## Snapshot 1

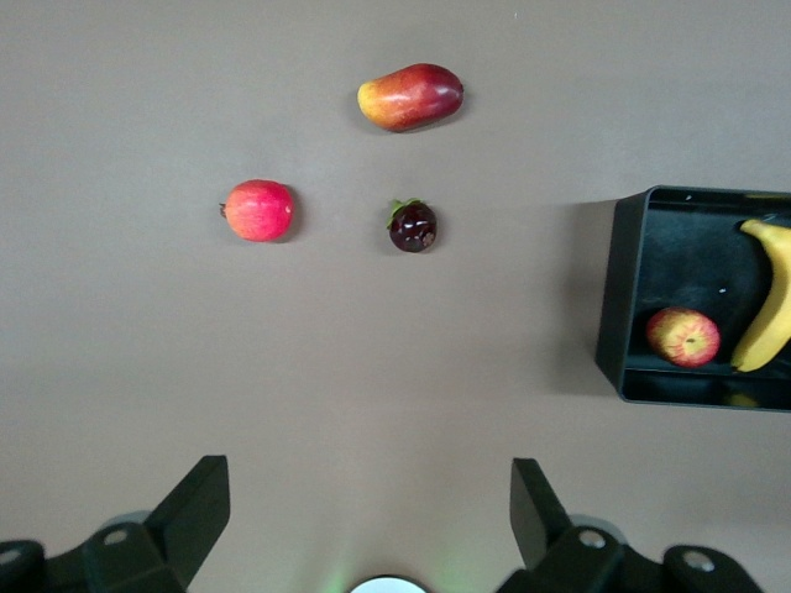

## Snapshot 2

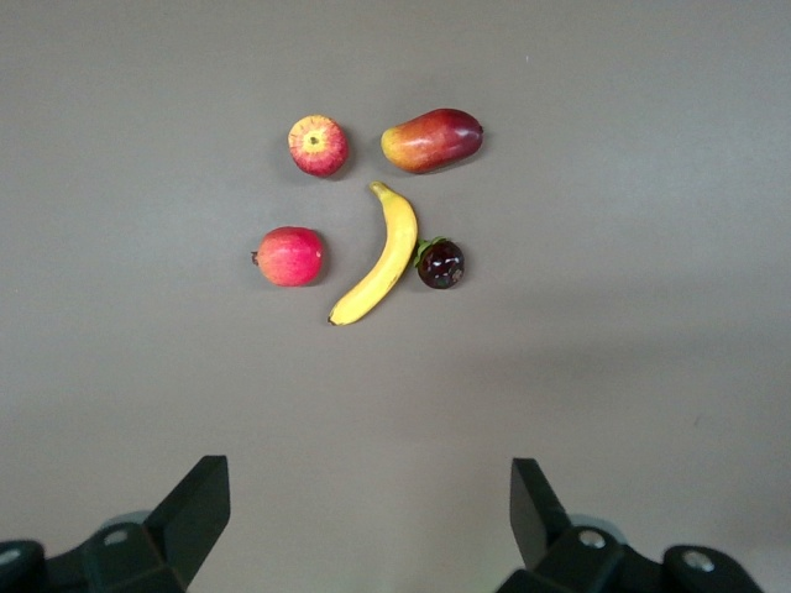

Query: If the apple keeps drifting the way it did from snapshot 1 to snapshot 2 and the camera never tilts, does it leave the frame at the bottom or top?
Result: top
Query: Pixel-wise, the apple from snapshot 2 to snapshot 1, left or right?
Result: right
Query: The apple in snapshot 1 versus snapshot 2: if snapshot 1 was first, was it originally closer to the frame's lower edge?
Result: yes
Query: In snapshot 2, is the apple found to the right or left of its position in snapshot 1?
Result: left
